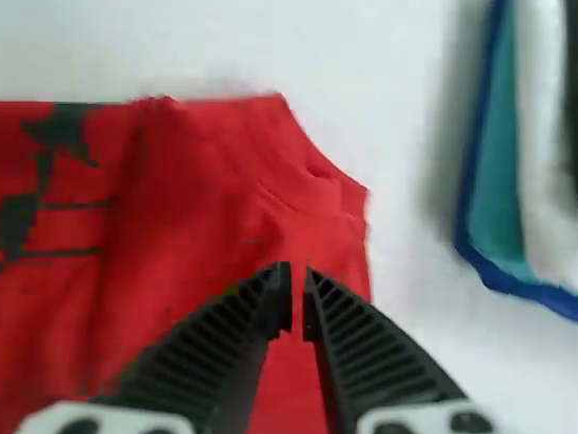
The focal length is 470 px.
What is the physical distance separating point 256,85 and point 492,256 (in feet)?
0.417

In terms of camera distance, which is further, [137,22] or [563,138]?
[137,22]

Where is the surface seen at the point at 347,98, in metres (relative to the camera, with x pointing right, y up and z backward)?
(0.028, 0.056, -0.222)

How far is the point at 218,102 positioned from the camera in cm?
21.6

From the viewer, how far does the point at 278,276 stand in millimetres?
129

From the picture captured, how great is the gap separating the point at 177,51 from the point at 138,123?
1.51 inches

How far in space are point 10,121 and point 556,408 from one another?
27.7 cm

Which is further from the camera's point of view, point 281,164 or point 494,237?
point 281,164

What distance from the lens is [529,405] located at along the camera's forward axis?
0.218m

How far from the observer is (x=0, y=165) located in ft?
0.690

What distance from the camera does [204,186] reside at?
0.209 metres

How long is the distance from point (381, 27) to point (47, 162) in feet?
0.534

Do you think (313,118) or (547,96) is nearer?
(547,96)

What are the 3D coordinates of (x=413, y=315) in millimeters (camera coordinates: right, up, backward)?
(58, -46, -219)

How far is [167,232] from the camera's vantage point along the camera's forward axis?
0.685 feet

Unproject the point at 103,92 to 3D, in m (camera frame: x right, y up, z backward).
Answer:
(-0.082, 0.056, -0.217)

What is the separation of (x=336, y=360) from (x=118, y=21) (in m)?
0.191

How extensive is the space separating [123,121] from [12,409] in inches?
4.98

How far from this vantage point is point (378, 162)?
0.724 feet

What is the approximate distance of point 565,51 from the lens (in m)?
0.177

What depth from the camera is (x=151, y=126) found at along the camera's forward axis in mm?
212
